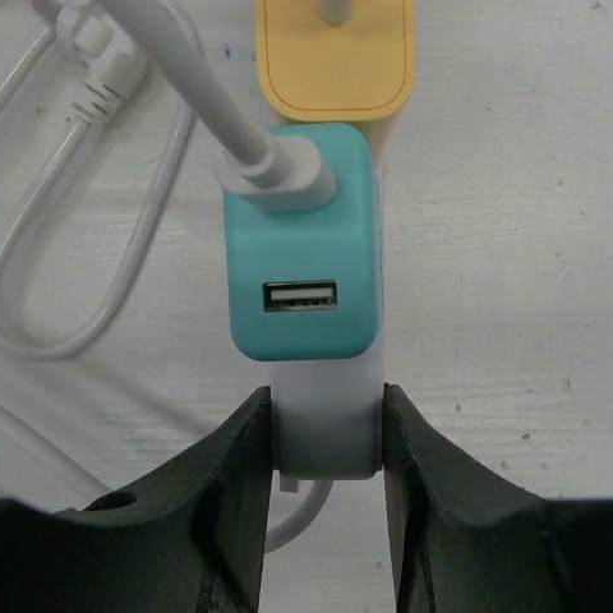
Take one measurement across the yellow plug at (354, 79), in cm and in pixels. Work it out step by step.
Physical size ≈ 3.6 cm
Edge pixels: (259, 79), (414, 79)
Apparent size = 414 - 259 = 155 px
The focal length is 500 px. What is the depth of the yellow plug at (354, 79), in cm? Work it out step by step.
Distance from the camera = focal length × physical size / apparent size = 500 × 3.6 / 155 = 11.6 cm
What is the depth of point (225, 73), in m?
0.201
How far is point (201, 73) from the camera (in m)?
0.072
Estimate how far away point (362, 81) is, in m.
0.115
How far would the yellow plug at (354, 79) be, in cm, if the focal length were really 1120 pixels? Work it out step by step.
Distance from the camera = focal length × physical size / apparent size = 1120 × 3.6 / 155 = 26.0 cm
